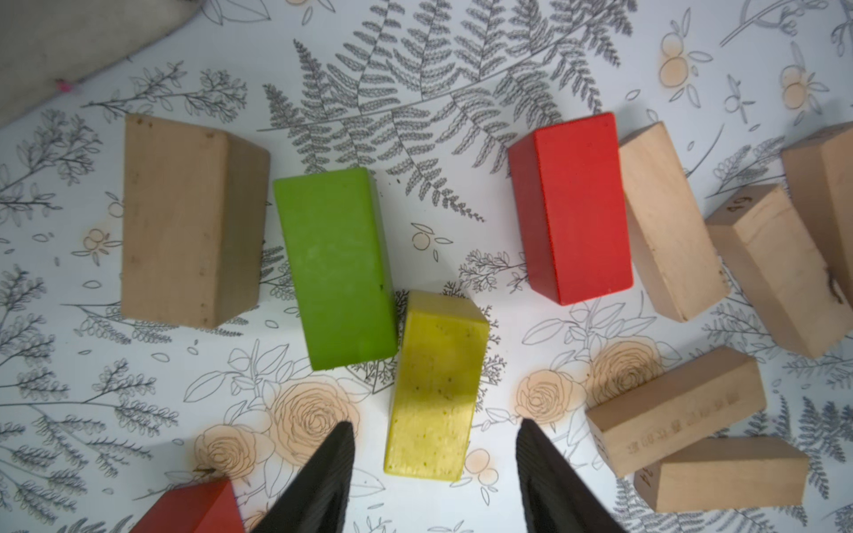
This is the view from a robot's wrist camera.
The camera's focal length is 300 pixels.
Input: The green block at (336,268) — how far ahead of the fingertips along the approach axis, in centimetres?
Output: 2.5 cm.
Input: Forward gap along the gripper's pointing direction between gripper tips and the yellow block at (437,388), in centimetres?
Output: 1.5 cm.
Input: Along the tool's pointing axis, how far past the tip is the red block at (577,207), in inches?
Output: 1.5 in.
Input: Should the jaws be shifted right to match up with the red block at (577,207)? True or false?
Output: True.
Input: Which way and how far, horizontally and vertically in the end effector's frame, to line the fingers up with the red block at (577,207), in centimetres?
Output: Right 5.0 cm, then up 5.8 cm.
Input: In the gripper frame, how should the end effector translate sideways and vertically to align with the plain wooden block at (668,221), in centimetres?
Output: Right 9.5 cm, then up 4.8 cm.
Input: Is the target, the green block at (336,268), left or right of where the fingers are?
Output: Left.
